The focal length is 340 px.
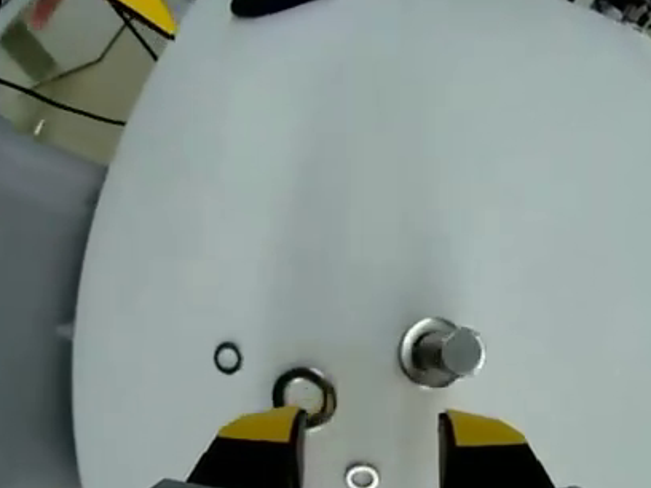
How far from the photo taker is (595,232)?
17.3cm

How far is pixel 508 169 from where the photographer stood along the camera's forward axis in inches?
7.60

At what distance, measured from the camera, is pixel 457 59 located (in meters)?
0.227

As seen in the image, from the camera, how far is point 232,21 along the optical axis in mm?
274

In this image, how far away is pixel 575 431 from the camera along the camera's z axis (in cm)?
13.7

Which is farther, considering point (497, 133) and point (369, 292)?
point (497, 133)

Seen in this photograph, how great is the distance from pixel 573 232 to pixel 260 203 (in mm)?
200

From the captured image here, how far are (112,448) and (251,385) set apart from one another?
124mm

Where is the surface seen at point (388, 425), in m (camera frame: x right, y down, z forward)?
(0.032, 0.094, 0.157)

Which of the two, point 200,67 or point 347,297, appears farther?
point 200,67

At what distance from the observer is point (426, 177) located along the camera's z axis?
19.7 cm

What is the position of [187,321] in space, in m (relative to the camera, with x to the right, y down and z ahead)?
(-0.083, 0.045, 0.188)

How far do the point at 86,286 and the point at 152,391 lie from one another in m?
0.096

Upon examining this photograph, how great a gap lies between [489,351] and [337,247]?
0.337ft

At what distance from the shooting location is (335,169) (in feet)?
0.674

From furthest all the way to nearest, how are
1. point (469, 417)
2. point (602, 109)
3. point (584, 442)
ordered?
point (602, 109)
point (584, 442)
point (469, 417)

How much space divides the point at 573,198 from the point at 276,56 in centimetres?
24.8

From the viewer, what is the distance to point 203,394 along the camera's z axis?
0.173 m

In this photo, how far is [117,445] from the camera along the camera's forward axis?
0.550 feet

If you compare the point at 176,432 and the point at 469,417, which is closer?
the point at 469,417

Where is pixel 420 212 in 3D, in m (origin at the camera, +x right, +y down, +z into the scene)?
(0.055, -0.018, 0.191)

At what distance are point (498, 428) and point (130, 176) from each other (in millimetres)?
273

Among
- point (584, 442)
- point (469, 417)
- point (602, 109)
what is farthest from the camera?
point (602, 109)
